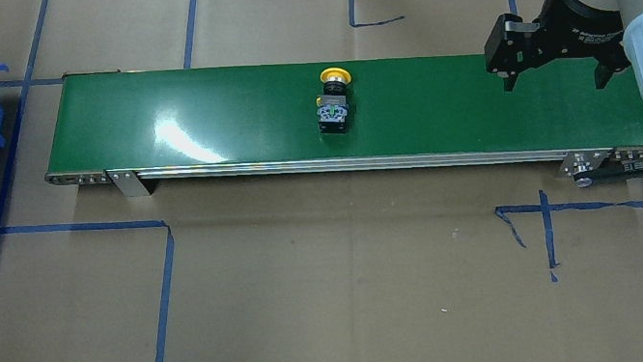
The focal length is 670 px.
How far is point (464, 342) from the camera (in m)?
0.808
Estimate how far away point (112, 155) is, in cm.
86.3
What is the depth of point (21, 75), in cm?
100.6
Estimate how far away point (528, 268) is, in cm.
84.1
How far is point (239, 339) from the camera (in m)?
0.827
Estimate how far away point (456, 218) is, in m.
0.876
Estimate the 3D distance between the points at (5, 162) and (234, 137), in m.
0.345
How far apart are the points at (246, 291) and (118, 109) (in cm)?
30.0
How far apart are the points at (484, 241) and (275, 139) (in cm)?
29.7
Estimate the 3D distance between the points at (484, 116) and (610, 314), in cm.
28.8
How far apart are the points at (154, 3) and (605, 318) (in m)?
0.799
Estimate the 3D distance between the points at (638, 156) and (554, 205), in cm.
11.6
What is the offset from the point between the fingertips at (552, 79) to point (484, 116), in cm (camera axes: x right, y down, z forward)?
-3.4, 0.9, 17.2
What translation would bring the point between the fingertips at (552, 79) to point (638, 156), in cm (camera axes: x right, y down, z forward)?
15.3, 6.4, 14.8
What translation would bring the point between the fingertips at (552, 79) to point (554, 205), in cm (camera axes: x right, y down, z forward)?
6.1, 12.2, 18.7
